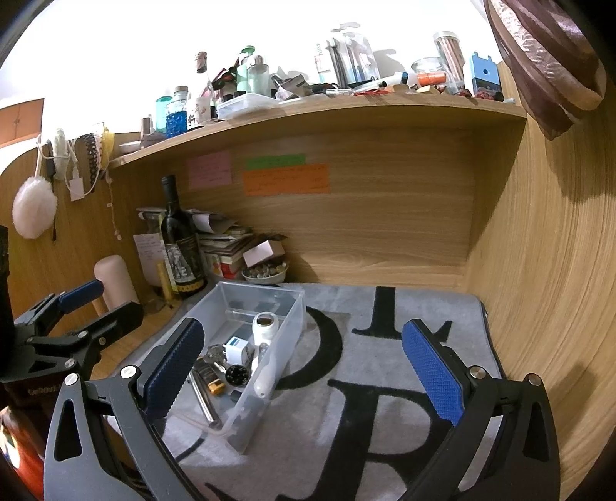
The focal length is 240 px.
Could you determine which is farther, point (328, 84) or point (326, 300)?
point (326, 300)

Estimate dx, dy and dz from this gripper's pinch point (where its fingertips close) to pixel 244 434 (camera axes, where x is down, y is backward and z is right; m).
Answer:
(0.152, -0.065, -0.061)

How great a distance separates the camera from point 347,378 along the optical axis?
0.289 meters

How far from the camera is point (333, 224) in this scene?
0.520 metres

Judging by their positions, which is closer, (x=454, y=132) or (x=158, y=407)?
(x=158, y=407)

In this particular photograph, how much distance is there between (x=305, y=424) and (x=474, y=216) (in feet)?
1.570

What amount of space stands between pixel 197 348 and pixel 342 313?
0.357 m

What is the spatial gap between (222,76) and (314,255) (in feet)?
1.517

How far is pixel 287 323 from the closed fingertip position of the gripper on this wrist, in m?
0.193

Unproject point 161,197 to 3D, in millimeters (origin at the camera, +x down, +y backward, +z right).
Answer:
(-167, -581, -402)

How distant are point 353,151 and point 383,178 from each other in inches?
3.26

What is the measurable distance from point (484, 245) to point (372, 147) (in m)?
0.291

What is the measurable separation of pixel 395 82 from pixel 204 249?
474 millimetres

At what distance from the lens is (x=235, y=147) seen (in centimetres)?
51.3

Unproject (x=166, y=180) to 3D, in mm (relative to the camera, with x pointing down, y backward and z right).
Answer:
(-148, -398, -266)

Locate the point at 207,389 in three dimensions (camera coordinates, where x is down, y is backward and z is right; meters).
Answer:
(0.188, -0.277, -0.132)

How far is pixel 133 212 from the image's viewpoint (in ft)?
1.612

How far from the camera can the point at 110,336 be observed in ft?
0.330

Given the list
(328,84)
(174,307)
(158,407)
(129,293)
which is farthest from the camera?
(174,307)

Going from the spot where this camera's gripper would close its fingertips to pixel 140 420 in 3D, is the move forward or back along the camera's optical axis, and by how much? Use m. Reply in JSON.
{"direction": "back", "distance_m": 0.087}

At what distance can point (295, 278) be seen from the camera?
23.51 inches

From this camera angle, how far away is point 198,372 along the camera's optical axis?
29.4 centimetres

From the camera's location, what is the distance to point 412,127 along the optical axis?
1.200ft

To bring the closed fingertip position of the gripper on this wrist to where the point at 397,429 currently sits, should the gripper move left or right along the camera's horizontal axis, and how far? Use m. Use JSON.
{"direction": "right", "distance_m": 0.107}

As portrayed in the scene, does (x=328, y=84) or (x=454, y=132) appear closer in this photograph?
(x=328, y=84)

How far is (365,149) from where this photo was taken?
0.435m

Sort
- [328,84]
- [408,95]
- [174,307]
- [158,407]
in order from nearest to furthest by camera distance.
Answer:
1. [158,407]
2. [408,95]
3. [328,84]
4. [174,307]
